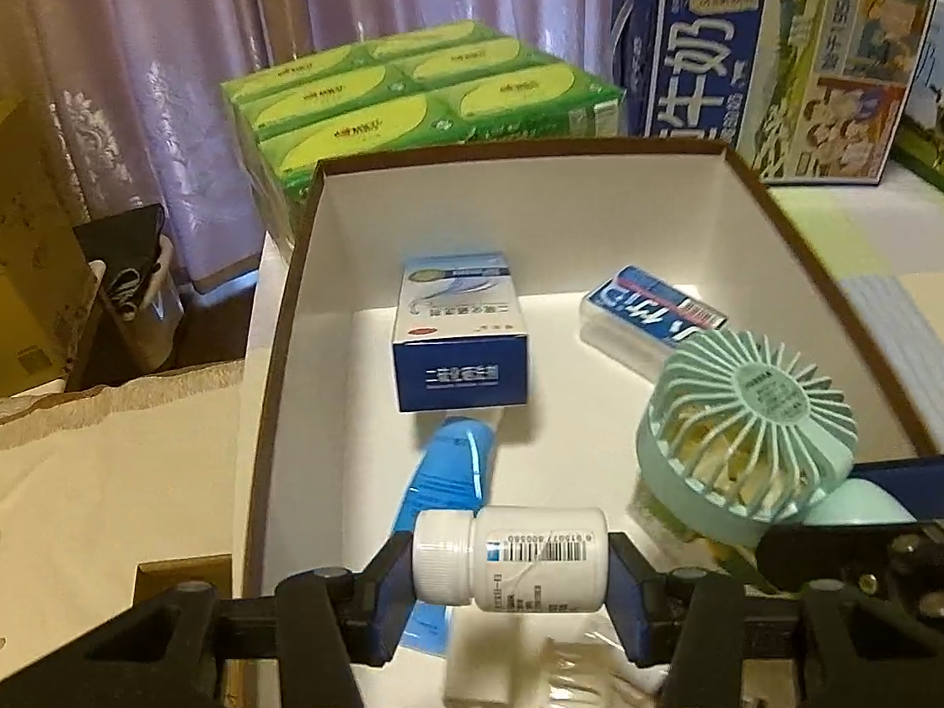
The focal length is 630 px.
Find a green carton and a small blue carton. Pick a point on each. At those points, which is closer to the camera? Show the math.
Green carton: at (544, 102), depth ≈ 42.0 cm
Small blue carton: at (459, 334), depth ≈ 29.1 cm
Compare the depths: 29.1 < 42.0
Closer: small blue carton
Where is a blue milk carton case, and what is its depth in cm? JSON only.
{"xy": [782, 48], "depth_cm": 41.6}
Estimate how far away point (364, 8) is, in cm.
114.9
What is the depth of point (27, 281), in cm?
72.0
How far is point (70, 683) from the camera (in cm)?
5.6
